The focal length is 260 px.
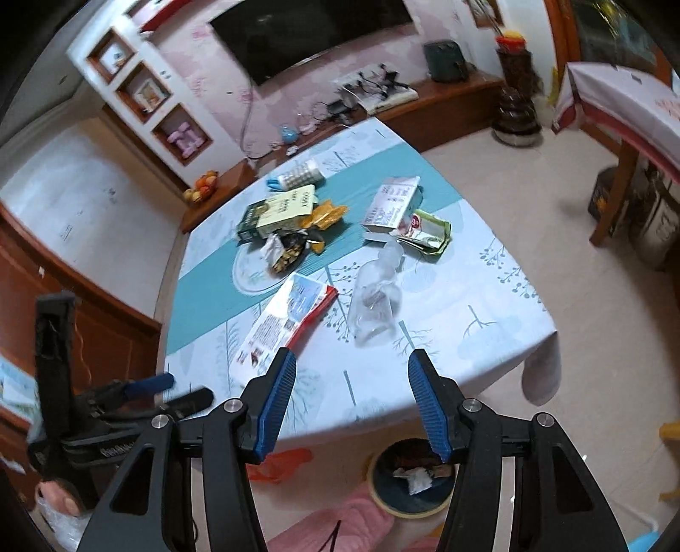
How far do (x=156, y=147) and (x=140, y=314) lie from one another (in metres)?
1.438

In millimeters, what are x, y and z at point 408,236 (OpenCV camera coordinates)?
(80, -76, 357)

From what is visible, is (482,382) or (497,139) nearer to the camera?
(482,382)

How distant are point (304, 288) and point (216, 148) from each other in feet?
5.628

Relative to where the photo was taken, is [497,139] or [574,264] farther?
[497,139]

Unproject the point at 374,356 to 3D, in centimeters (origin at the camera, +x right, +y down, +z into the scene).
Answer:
(2.7, 7.8, 29.8)

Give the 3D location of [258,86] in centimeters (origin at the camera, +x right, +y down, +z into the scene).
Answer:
(-61.5, -135.7, 126.8)

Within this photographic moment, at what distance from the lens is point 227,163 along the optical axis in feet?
5.178

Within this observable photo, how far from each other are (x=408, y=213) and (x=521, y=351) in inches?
9.56

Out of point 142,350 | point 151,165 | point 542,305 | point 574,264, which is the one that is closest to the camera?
point 542,305

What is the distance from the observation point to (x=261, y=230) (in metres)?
0.464

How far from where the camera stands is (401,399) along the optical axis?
263 mm

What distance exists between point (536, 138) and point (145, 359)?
3548 millimetres

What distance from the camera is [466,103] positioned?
4.203 ft

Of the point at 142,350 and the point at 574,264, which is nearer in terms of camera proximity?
the point at 574,264

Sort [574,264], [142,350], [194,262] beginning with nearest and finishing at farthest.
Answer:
[194,262]
[574,264]
[142,350]

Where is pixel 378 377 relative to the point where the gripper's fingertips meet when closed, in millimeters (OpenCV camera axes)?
(30, 62, 155)

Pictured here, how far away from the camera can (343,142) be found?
590mm

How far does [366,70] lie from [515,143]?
1.123 meters

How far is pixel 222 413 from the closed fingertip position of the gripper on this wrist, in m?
0.072

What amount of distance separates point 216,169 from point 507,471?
7.647ft

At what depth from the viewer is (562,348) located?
722mm

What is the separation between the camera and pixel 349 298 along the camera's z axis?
0.353 m

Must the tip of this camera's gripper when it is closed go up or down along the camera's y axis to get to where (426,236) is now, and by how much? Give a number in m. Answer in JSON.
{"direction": "up", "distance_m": 0.109}

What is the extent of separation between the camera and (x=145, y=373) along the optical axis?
1692 mm

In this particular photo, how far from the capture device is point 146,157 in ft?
7.275

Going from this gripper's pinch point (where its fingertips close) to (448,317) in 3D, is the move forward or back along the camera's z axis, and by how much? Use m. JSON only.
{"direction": "forward", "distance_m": 0.156}
